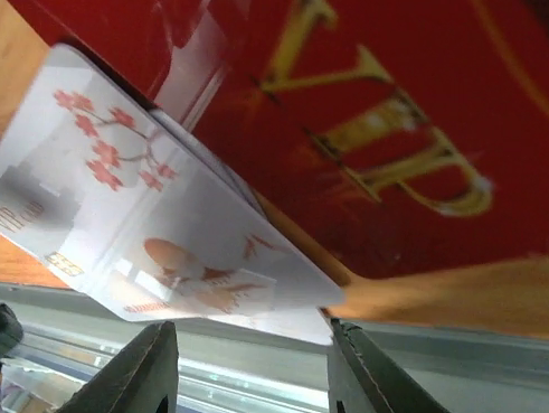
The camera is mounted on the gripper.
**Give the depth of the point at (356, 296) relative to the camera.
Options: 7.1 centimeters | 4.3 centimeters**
7.1 centimeters

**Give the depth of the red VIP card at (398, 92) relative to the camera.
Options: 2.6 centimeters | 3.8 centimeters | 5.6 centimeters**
3.8 centimeters

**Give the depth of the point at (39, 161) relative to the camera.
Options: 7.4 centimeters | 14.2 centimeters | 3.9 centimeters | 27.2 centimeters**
7.4 centimeters

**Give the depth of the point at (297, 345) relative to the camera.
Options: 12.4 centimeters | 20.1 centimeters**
12.4 centimeters

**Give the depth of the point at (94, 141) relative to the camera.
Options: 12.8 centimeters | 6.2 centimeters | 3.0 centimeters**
6.2 centimeters

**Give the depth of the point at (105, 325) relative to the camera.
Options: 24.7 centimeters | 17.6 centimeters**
17.6 centimeters

